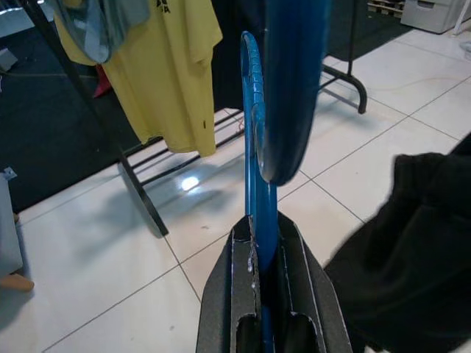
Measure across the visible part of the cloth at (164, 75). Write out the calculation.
Physical span ≈ 26.1 cm
Endpoints: (106, 73), (211, 78)
Span in the image = √((211 - 106)² + (78 - 73)²) = 105 px
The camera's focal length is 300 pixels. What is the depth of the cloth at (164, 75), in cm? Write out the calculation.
Distance from the camera = focal length × physical span / span in the image = 300 × 26.1 / 105 = 74.6 cm
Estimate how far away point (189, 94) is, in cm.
78.7
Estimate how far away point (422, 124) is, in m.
1.071
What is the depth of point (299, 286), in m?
0.069
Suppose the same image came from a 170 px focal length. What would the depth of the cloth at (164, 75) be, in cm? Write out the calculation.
Distance from the camera = focal length × physical span / span in the image = 170 × 26.1 / 105 = 42.3 cm
